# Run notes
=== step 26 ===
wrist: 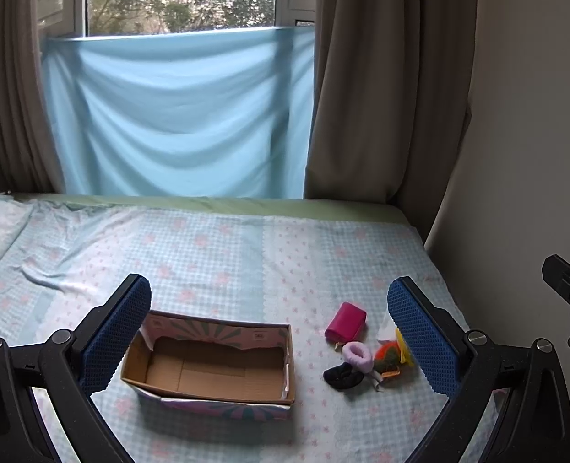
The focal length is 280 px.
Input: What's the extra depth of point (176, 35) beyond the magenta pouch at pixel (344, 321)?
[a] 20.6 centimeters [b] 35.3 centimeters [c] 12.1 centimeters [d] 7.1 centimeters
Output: a
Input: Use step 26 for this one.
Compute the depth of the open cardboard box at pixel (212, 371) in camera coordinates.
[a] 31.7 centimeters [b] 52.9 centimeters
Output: b
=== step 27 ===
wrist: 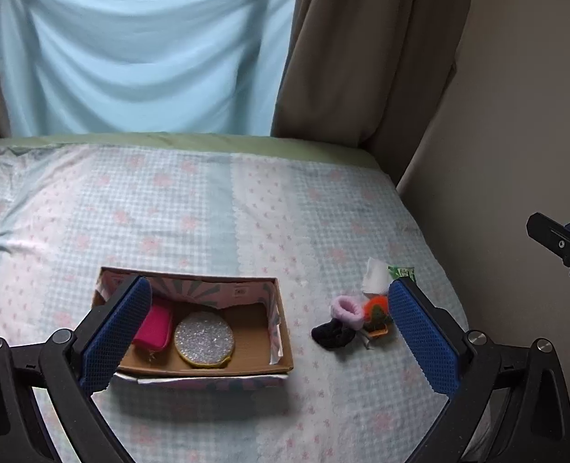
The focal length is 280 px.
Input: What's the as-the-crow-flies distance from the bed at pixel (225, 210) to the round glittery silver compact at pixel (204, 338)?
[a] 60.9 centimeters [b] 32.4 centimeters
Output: b
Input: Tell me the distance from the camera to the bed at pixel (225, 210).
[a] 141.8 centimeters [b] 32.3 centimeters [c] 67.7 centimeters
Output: c
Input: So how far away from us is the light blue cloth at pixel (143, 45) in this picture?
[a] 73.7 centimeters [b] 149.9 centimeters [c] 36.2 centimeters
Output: a
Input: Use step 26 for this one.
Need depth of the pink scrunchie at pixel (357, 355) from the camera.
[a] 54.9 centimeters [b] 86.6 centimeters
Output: a
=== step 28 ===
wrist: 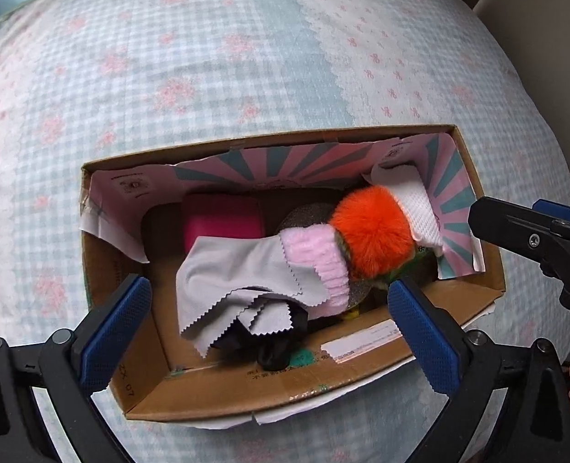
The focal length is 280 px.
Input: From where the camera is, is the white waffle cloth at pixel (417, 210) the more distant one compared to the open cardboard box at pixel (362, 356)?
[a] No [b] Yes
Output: b
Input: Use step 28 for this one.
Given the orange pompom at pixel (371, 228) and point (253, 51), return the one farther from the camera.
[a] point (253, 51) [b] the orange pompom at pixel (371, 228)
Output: a
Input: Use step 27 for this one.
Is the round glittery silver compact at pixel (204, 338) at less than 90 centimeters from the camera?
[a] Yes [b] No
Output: a
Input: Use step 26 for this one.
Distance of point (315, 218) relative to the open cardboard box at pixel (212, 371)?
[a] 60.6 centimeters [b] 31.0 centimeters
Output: a
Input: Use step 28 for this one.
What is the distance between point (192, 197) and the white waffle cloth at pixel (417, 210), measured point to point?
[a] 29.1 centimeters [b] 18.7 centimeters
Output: b
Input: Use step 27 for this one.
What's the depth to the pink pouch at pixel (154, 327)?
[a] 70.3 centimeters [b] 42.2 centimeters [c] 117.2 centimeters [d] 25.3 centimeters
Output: b
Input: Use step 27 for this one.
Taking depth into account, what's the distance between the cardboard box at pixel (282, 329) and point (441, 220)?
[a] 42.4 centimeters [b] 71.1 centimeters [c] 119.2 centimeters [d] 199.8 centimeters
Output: b
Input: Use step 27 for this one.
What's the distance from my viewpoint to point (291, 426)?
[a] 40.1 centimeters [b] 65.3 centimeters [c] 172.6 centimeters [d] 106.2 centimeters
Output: a
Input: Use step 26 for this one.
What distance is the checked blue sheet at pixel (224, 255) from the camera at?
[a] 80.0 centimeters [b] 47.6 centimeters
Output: a
